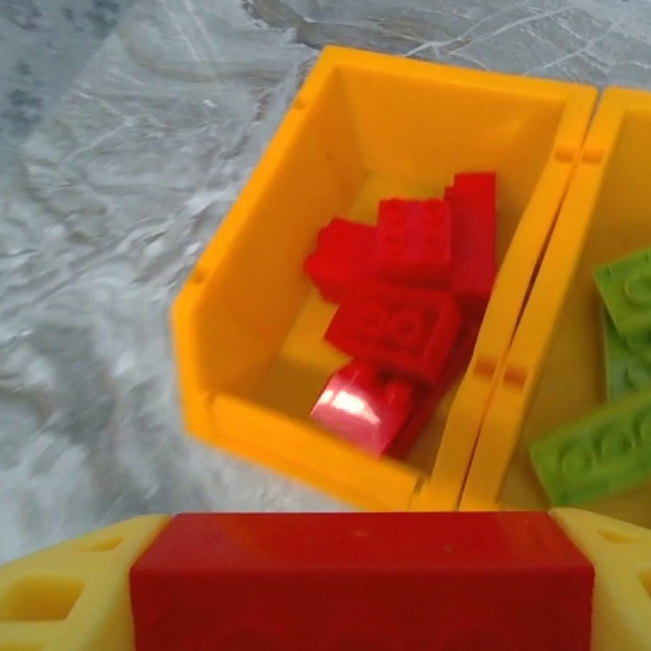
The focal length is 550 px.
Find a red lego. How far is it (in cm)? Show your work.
Position in the image: (235, 591)
Endpoints: (130, 592), (591, 592)
Apparent size = 591 - 130 = 461 px
Actual size ≈ 5.6 cm
Depth = focal length * actual size / apparent size = 550 * 5.6 / 461 = 6.7 cm
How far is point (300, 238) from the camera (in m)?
0.258
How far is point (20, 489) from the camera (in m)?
0.279
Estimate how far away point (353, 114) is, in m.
0.261
